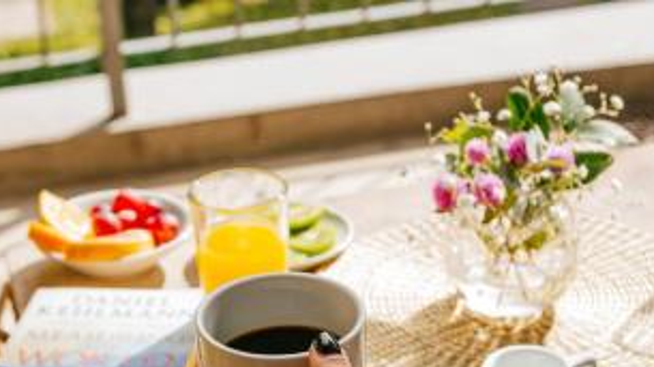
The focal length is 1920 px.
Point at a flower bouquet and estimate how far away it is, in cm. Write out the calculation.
Pixel: (524, 189)
Endpoints: (481, 314), (560, 74)
Span in the image = sqrt((560 - 481)^2 + (314 - 74)^2) = 253 px
True span ≈ 18.2 cm
Distance from the camera = focal length * true span / span in the image = 1920 * 18.2 / 253 = 138.1 cm
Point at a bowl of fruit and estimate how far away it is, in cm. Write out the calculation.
Pixel: (110, 230)
Endpoints: (28, 232), (187, 228)
Span in the image = sqrt((187 - 28)^2 + (232 - 228)^2) = 159 px
True span ≈ 12.5 cm
Distance from the camera = focal length * true span / span in the image = 1920 * 12.5 / 159 = 150.9 cm
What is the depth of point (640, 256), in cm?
148.4
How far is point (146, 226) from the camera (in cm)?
153.1
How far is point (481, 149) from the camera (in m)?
1.36
